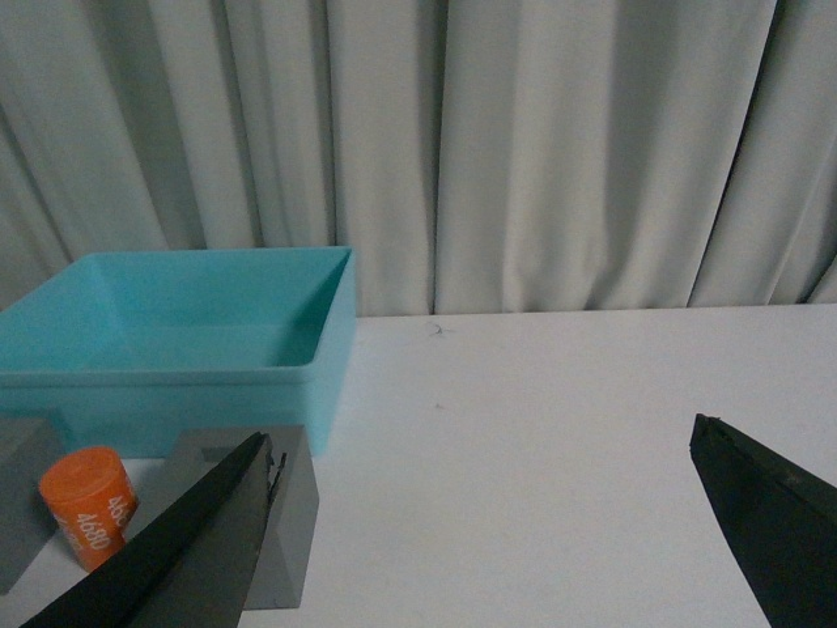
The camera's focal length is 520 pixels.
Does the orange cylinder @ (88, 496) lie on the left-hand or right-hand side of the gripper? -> Left.
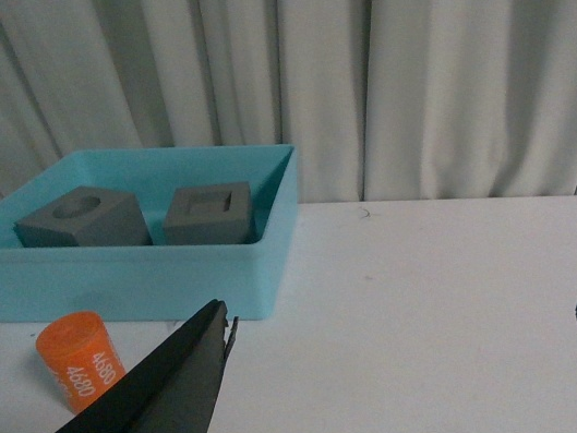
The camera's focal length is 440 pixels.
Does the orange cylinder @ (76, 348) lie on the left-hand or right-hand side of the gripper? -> Left.
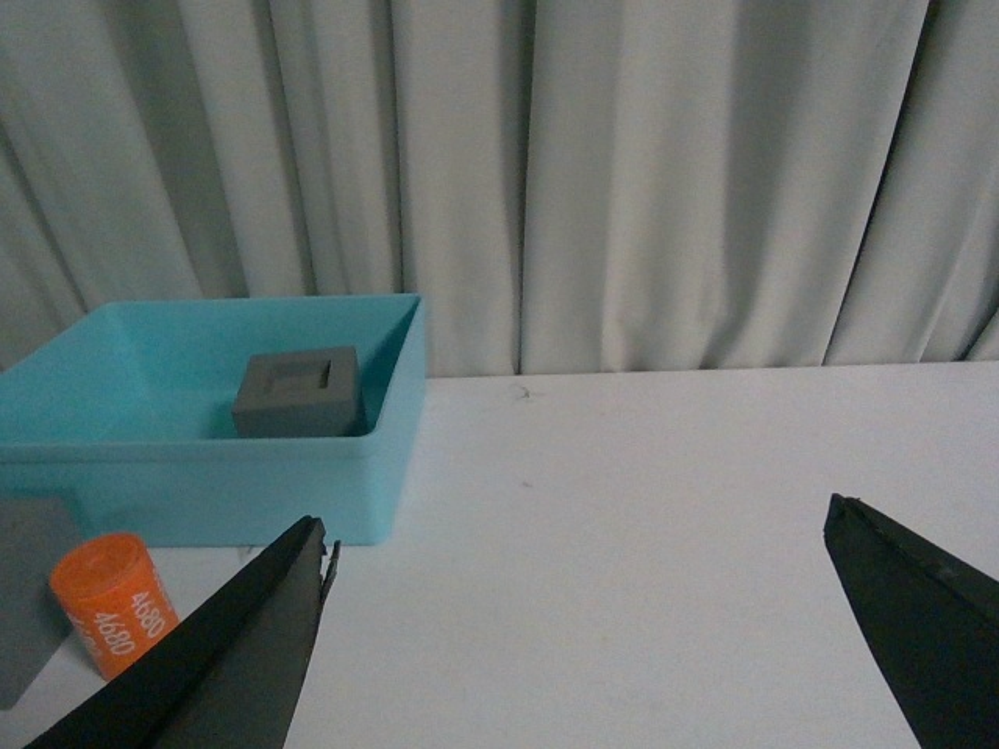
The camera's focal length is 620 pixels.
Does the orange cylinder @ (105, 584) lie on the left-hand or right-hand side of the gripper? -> Left.
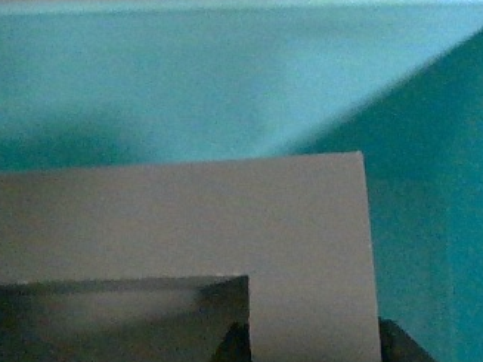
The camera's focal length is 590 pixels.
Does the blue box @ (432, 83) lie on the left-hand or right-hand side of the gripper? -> Right.
